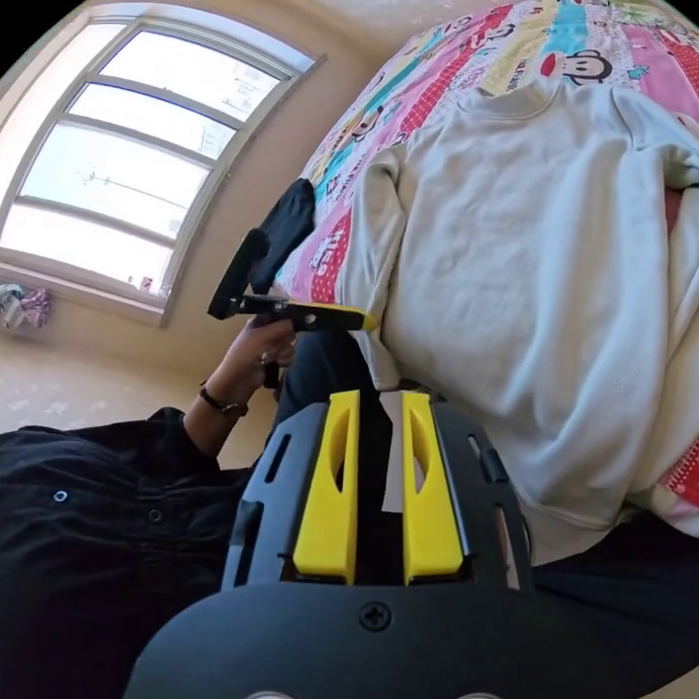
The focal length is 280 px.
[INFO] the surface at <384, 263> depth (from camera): 0.40 m
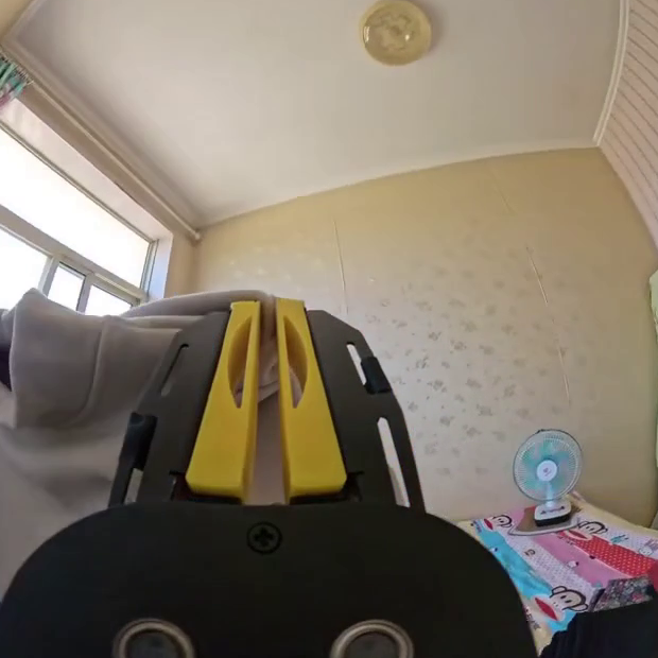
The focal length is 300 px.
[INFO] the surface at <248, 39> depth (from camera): 1.17 m
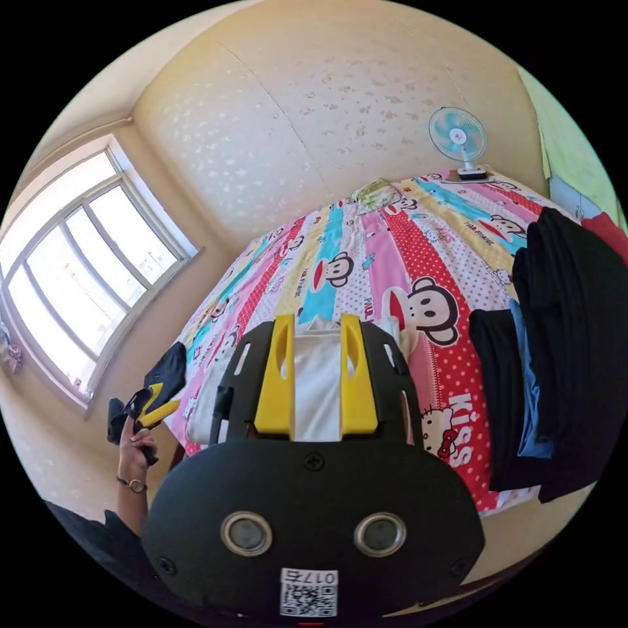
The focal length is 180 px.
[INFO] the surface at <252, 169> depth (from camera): 1.25 m
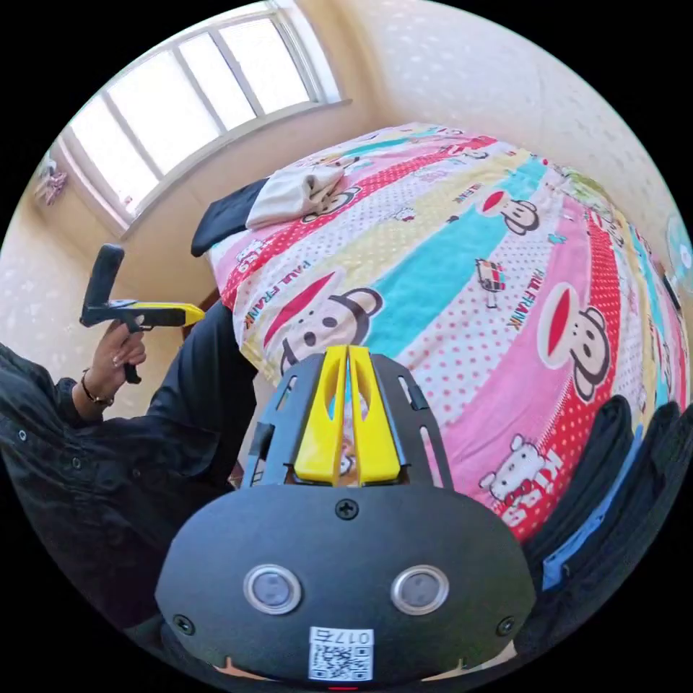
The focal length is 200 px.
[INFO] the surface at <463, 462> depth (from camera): 0.20 m
